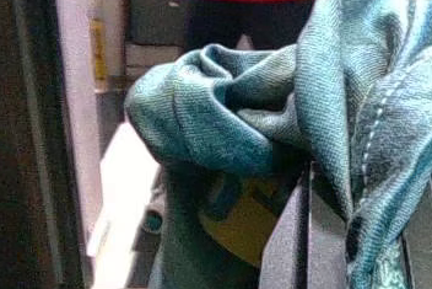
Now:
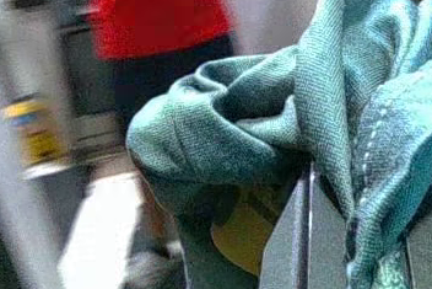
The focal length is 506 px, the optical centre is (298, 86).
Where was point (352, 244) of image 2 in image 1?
on the gripper
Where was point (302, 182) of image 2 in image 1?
on the gripper
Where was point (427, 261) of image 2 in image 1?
on the gripper
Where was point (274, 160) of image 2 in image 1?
on the gripper
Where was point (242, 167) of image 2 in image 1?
on the gripper
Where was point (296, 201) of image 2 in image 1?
on the gripper
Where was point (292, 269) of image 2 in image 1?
on the gripper
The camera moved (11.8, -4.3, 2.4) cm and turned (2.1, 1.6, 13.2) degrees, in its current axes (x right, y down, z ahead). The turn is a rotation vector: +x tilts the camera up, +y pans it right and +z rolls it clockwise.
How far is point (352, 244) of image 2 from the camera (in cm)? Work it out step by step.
Same point in image 1: it moves with the camera, so can't triangulate
Estimated depth: about 7.2 cm
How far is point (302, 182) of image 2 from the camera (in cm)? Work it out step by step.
Same point in image 1: it moves with the camera, so can't triangulate
Estimated depth: about 8.6 cm
